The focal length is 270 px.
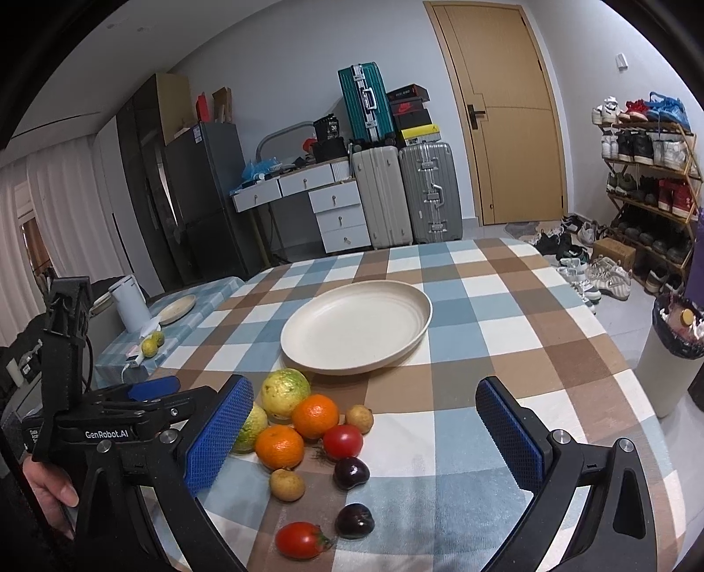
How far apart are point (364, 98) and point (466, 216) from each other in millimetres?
1317

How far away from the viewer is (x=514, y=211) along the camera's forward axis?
2.059 m

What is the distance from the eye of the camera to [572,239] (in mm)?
1519

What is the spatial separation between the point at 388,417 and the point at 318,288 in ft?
1.125

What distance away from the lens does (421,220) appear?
1737 millimetres

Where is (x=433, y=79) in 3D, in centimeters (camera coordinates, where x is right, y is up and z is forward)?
(55.4, 182.8, 156.9)

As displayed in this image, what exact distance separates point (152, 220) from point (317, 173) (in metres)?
1.917

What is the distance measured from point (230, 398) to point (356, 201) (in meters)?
1.826

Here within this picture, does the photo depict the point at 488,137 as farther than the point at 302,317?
Yes

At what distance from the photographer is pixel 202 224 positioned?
76.74 inches

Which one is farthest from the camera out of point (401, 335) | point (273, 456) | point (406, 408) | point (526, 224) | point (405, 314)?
point (526, 224)

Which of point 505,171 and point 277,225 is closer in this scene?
point 505,171

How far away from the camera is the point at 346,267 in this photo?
593 millimetres

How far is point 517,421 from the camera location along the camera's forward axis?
7.4 centimetres

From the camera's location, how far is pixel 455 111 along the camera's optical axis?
1.696 metres

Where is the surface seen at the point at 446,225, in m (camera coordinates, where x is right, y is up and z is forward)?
(0.554, 0.542, 1.724)

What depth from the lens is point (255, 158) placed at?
2.070m

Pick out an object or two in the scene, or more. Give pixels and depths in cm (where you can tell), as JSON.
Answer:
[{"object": "white kettle", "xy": [128, 308]}, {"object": "small plate", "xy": [176, 308], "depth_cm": 86.4}, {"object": "cream plate", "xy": [356, 325], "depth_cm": 37.1}, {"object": "bin", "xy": [669, 352]}]
